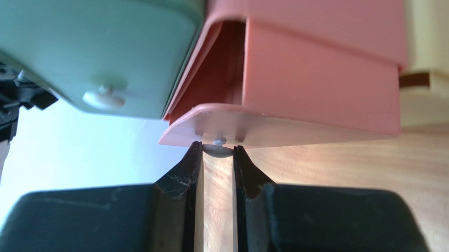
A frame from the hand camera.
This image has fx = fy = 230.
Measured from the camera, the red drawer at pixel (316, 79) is 0.067 m away.
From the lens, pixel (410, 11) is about 0.078 m away.
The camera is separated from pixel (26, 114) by 0.641 m.
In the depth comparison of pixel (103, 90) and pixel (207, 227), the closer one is pixel (207, 227).
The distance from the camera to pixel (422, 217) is 0.134 m.
